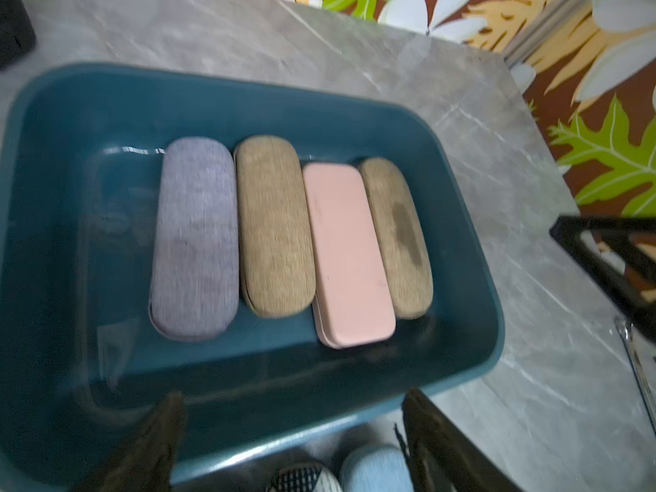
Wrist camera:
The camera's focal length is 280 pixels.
If the grey case @ column 196, row 252 stays put, which way does the stained tan case @ column 399, row 232 go to reach it, right or left?
Left.
To end up at the pink case @ column 354, row 313, should the teal tub @ column 74, row 365 be nudged left or right?
Right.
Using the pink case @ column 354, row 313 as the origin, is the stained tan case @ column 399, row 232 up or down along the image's vertical axis?
Up.
The stained tan case @ column 399, row 232 doesn't move, so does the teal tub @ column 74, row 365 have to travel farther from the camera or closer to the camera to get to it?
Farther.
Which way does the teal tub @ column 74, row 365 have to go in the picture to reach the grey case @ column 196, row 252? Up or down?
Up.
